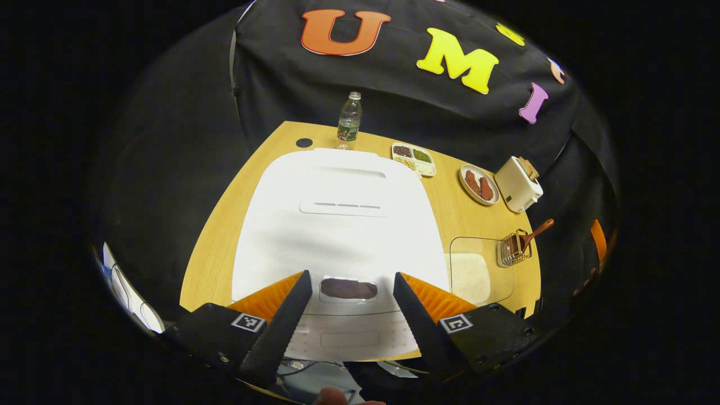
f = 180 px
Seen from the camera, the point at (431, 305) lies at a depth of 3.7in.
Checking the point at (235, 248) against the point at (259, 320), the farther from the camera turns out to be the point at (235, 248).
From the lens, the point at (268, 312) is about 3.2in away.
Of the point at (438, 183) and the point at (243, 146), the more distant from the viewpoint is the point at (243, 146).
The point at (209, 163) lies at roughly 23.2in from the camera.
